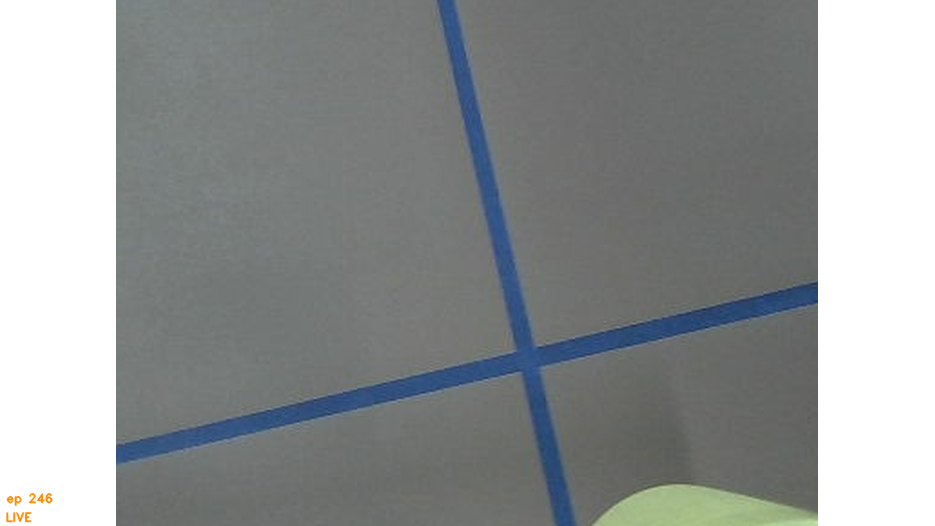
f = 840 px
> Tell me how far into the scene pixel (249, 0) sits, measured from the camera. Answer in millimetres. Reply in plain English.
Close to 498 mm.
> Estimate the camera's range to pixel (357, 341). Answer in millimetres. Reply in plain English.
It's 448 mm away.
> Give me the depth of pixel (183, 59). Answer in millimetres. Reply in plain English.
It's 502 mm away.
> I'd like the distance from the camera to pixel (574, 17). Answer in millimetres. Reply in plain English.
The depth is 449 mm.
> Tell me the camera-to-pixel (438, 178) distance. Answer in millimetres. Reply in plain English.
Roughly 452 mm.
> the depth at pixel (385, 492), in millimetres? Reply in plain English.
I'd say 432 mm.
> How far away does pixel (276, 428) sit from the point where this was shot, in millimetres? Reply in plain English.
Around 451 mm.
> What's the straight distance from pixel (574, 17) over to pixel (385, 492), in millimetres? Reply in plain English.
Around 268 mm, point to point.
